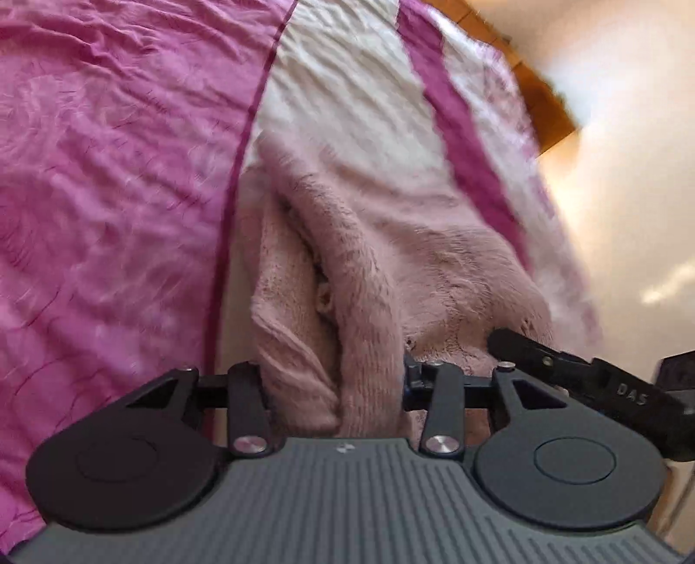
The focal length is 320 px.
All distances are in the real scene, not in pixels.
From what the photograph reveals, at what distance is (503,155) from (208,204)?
2.217ft

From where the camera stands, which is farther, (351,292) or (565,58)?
(565,58)

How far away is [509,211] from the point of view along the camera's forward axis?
1.654 ft

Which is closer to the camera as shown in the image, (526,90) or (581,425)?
(581,425)

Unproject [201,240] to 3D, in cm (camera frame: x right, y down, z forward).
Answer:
(-8.8, -2.0, 18.3)

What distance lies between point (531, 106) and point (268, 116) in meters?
2.521

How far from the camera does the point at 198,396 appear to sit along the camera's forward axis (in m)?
0.087

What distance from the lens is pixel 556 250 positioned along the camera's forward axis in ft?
1.948

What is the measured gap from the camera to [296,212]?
136mm

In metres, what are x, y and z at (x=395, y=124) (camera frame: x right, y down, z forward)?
(0.064, -0.199, 0.400)

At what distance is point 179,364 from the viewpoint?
148mm

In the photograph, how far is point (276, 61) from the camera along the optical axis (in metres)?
0.318

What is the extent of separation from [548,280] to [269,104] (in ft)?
1.733

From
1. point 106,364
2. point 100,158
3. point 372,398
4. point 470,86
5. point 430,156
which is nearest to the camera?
point 372,398

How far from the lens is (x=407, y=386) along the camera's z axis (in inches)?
4.11

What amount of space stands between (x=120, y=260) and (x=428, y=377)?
0.539 ft

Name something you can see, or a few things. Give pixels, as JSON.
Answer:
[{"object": "fuzzy pale-pink knit sweater", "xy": [391, 243]}]

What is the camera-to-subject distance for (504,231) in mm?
455
